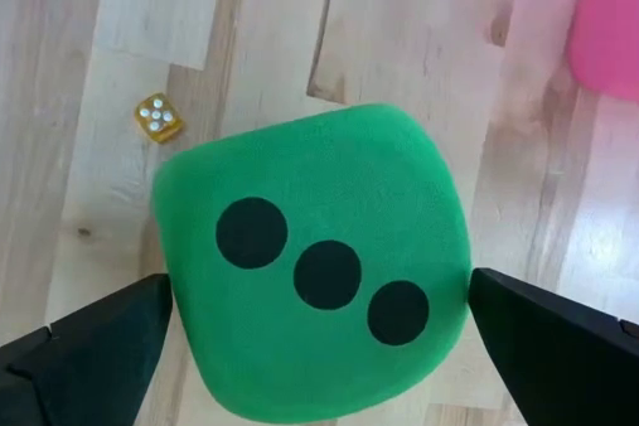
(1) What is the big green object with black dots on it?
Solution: It is a large green die.
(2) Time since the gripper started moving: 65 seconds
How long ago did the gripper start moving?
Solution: The gripper started moving 65 seconds ago.
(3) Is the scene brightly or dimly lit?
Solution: Brightly lit
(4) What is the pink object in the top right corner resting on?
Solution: The pink object is resting on a pale wooden surface.
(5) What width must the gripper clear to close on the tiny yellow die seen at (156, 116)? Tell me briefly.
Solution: The tiny yellow die seen at (156, 116): about 15 millimetres.
